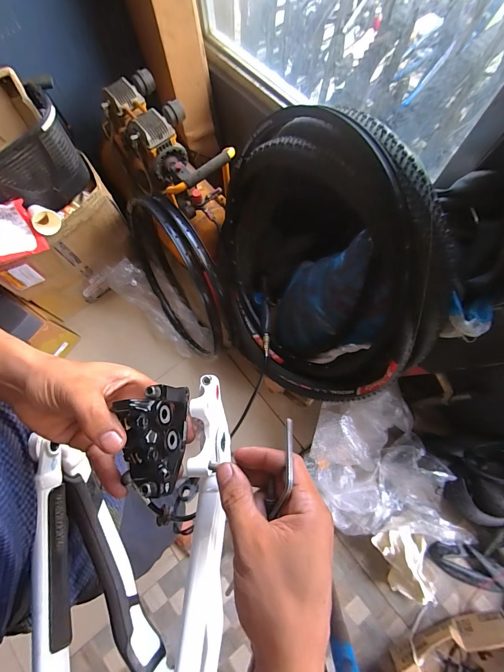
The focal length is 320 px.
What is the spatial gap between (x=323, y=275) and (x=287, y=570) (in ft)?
2.511

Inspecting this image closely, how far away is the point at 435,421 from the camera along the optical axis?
4.016ft

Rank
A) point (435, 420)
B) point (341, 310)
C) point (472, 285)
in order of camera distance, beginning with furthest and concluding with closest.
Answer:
point (435, 420), point (341, 310), point (472, 285)

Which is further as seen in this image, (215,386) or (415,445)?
(415,445)

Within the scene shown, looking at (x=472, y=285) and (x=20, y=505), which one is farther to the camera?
(x=472, y=285)

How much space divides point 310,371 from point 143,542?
55.2 cm

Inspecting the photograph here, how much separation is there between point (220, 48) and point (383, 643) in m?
2.024

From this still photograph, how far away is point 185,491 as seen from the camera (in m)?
0.653

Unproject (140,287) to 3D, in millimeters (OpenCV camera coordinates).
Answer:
(-466, -204, 1350)

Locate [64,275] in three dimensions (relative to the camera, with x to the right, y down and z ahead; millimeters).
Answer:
(-667, -214, 1146)

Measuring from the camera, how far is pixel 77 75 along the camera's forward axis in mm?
1064

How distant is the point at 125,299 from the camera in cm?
135.3

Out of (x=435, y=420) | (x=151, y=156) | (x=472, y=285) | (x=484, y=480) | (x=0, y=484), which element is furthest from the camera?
(x=435, y=420)

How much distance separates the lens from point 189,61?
102.1 cm

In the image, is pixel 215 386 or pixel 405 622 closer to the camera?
pixel 215 386

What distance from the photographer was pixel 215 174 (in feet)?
4.035

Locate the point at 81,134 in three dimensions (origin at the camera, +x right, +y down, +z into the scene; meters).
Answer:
(-0.652, -0.769, 1.231)

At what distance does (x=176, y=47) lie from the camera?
3.216 feet

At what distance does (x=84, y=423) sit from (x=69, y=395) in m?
0.026

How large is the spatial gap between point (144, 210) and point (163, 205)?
34.7cm

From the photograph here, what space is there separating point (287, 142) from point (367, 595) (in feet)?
4.682

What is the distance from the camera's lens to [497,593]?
1100mm

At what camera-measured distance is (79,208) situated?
3.294 ft
